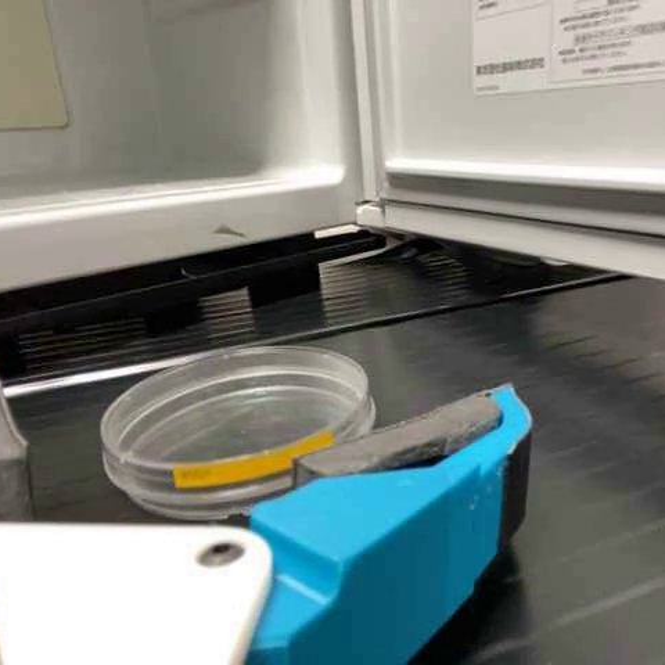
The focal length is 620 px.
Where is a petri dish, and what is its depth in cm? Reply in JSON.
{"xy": [202, 439], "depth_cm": 22.9}
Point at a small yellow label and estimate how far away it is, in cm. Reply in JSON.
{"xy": [190, 477], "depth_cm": 18.2}
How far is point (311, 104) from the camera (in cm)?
45.6
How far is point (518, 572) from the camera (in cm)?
16.1
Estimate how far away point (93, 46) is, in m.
0.564
